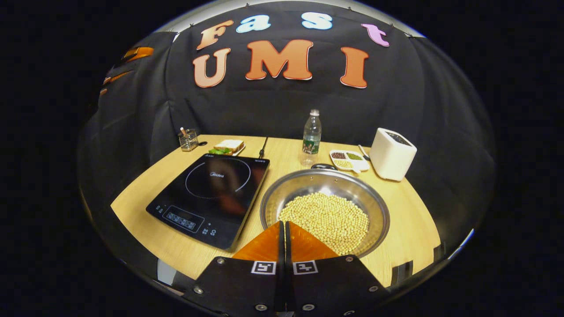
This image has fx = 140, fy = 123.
| the induction cooktop camera range | 29.2 cm |
